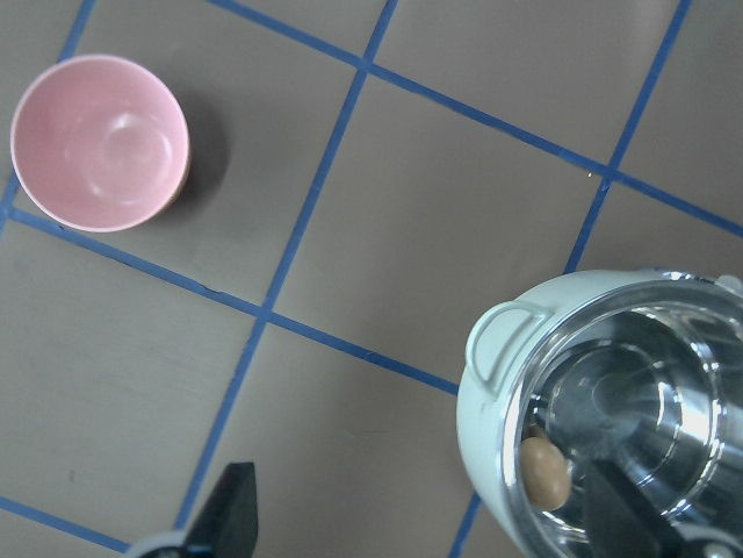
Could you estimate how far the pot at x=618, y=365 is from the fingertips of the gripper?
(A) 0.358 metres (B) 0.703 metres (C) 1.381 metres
A
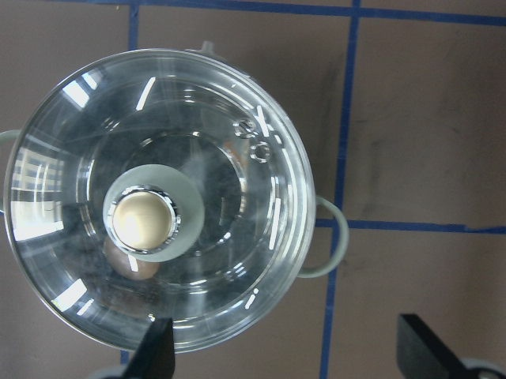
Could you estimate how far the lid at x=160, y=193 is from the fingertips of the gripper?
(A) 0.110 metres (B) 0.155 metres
A
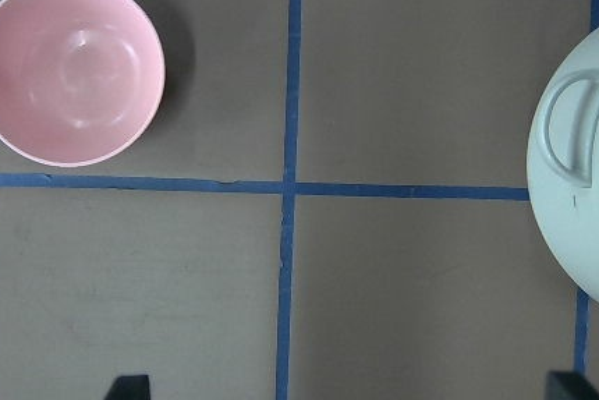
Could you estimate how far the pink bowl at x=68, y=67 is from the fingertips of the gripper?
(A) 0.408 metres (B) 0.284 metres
A
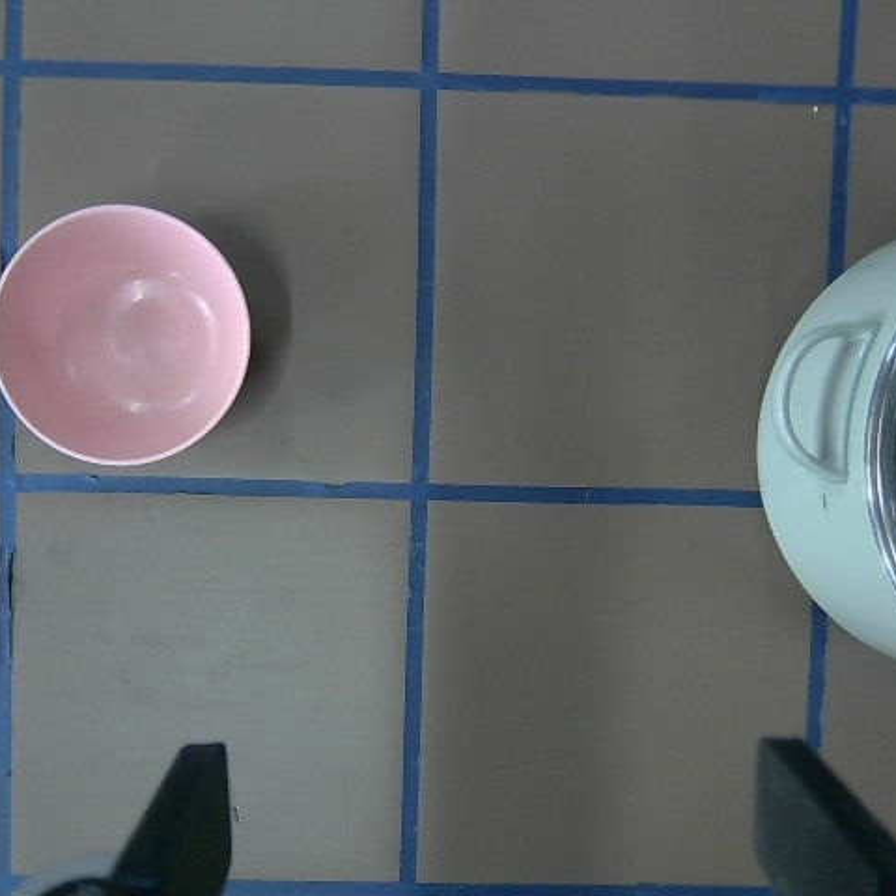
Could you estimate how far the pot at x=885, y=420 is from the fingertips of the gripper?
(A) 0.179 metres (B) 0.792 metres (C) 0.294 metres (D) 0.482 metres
C
